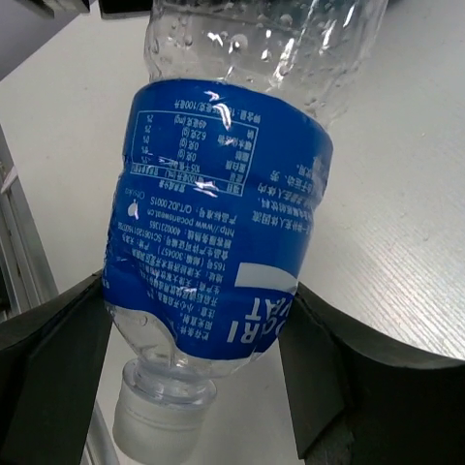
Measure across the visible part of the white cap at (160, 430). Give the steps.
True size ≈ 2.7 cm
Edges: (114, 417), (196, 440)
Size in the image = √((196 - 114)² + (440 - 417)²) = 85 px
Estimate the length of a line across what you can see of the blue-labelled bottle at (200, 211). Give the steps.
True size ≈ 5.3 cm
Edges: (118, 185), (307, 245)
Size in the image = √((307 - 118)² + (245 - 185)²) = 198 px
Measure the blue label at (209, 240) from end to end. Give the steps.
True size ≈ 6.5 cm
Edges: (186, 353), (240, 88)
Size in the image = √((240 - 186)² + (353 - 88)²) = 270 px
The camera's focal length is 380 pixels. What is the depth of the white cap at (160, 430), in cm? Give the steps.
Depth = focal length × true size / size in the image = 380 × 2.7 / 85 = 12.1 cm
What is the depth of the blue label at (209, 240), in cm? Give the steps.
Depth = focal length × true size / size in the image = 380 × 6.5 / 270 = 9.1 cm
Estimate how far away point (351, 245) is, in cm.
29.5
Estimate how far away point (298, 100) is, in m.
0.091
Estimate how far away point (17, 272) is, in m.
0.424
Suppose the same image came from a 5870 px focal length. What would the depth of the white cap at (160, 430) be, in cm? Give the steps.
Depth = focal length × true size / size in the image = 5870 × 2.7 / 85 = 186.5 cm
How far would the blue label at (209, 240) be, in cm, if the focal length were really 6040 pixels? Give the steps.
Depth = focal length × true size / size in the image = 6040 × 6.5 / 270 = 145.4 cm
